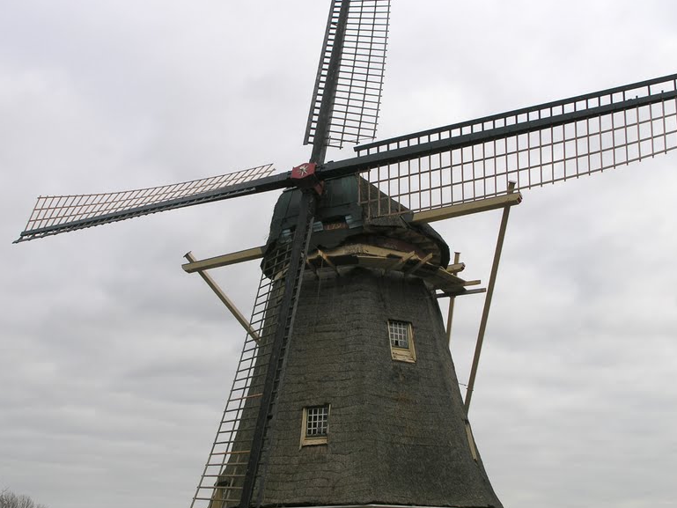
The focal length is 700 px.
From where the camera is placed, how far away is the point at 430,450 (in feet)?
45.6

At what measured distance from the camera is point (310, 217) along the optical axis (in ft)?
51.3

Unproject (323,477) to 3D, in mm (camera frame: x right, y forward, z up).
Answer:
(-283, 13225, -4265)

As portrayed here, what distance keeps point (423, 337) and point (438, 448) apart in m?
2.60

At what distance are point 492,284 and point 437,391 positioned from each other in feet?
8.48

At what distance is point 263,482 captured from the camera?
1268 cm

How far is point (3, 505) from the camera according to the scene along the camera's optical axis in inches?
1248

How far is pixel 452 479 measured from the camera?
13.7m

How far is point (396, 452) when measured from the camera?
1341 cm

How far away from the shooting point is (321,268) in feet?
52.0

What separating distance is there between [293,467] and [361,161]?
6820 mm

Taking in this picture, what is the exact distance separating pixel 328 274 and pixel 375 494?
5.14 m

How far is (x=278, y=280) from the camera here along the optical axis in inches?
643

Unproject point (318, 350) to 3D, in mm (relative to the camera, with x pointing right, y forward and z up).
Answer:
(-431, 14901, -2077)

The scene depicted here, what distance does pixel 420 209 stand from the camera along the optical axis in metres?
15.5

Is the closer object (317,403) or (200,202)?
(317,403)

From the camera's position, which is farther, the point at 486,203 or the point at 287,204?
the point at 287,204

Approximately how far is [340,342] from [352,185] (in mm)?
3778

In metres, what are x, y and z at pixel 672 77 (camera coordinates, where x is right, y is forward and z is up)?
(6.47, 13.46, 3.41)

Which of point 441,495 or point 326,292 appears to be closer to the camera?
point 441,495

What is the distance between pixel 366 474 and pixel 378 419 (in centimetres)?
118
